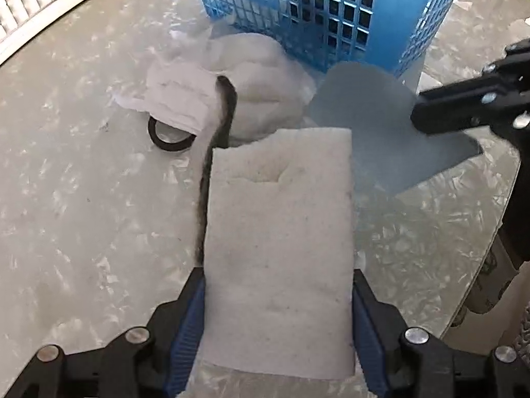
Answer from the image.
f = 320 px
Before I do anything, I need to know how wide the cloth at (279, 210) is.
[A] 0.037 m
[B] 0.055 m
B
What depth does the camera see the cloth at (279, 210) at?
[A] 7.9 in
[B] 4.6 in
B
